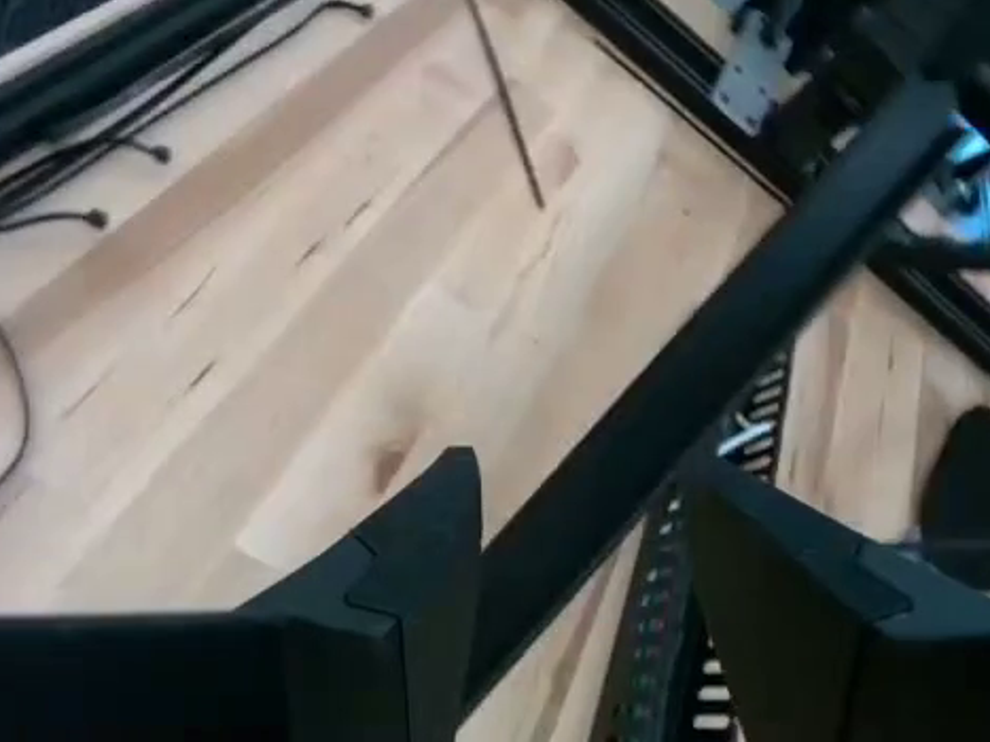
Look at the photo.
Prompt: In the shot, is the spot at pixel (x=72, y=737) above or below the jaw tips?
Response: The spot at pixel (x=72, y=737) appears below the jaw tips in the shot.

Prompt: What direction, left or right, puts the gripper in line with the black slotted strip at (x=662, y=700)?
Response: That's right.

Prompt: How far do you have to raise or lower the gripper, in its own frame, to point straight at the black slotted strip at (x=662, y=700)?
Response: Move 22.3 centimetres down.

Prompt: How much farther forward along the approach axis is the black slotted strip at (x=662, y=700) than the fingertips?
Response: Estimated 17.3 centimetres.

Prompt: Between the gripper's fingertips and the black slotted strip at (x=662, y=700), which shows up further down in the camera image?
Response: In the camera image, the black slotted strip at (x=662, y=700) appears further down.

